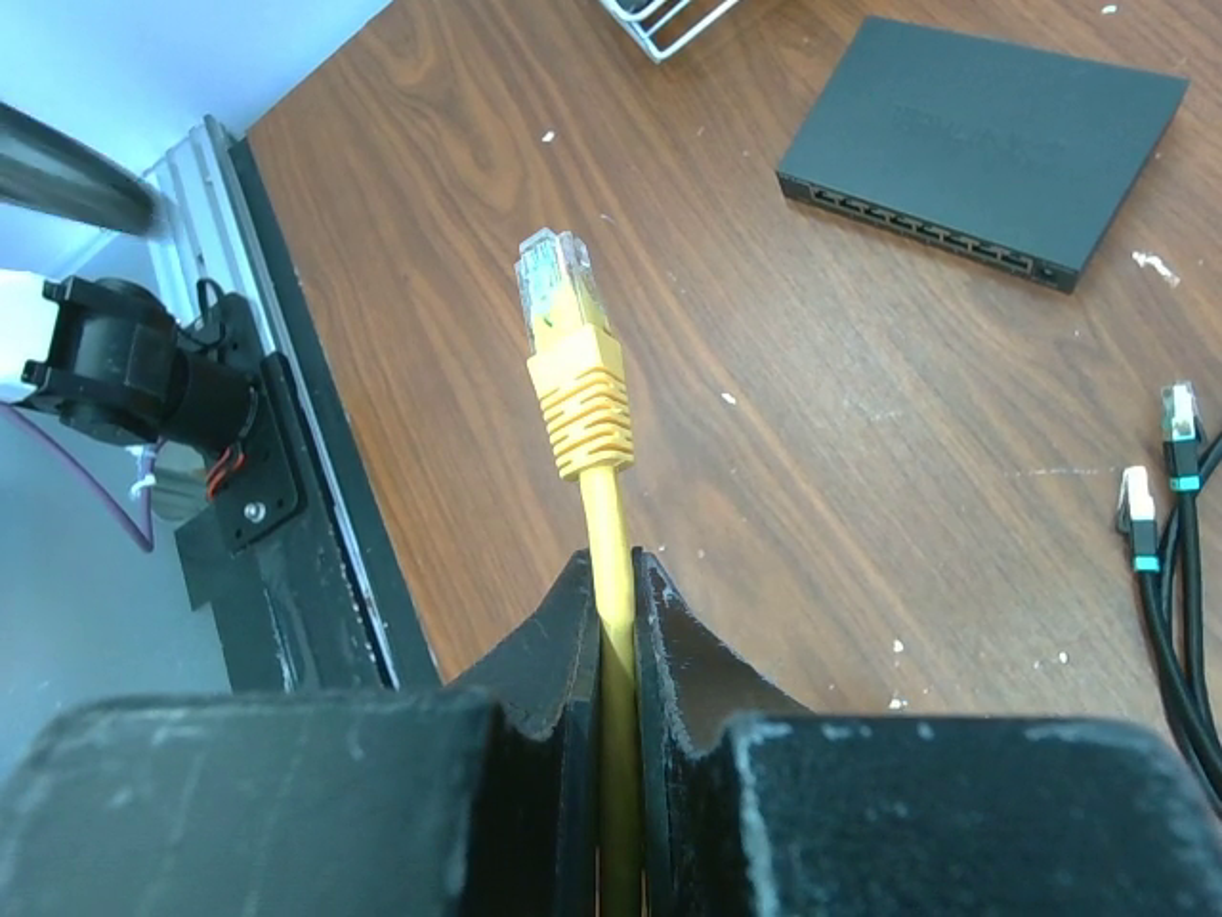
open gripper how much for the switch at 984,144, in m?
0.105 m.
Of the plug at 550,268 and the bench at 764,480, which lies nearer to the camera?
The plug.
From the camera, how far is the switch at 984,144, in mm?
362 mm.
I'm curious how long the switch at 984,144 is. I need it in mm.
158 mm.
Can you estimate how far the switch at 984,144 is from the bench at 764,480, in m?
0.195 m.
